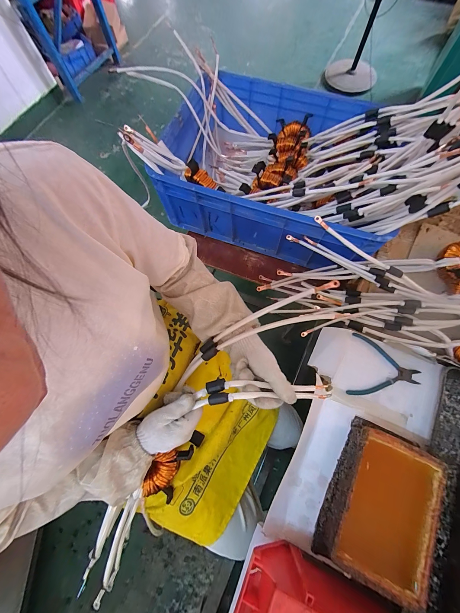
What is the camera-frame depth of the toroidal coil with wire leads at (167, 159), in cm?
58.8
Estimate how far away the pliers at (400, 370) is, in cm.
49.5
